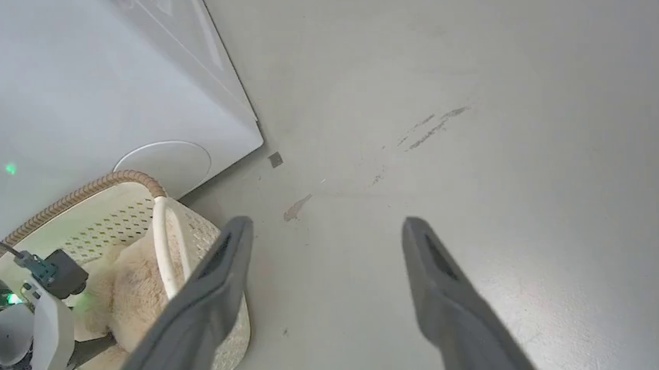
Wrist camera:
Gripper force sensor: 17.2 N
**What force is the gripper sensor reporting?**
17.2 N

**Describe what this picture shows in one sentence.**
A robot's gripper fingers are seen over a scuffed grey floor, beside a cream basket holding something fluffy and a large white appliance.

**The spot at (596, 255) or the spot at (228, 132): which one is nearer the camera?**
The spot at (596, 255).

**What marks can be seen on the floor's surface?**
dark scuffs and scrapes

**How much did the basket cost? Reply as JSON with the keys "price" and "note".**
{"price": null, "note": "The photo can't show what the basket cost."}

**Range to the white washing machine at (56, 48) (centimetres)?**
31.2 cm.

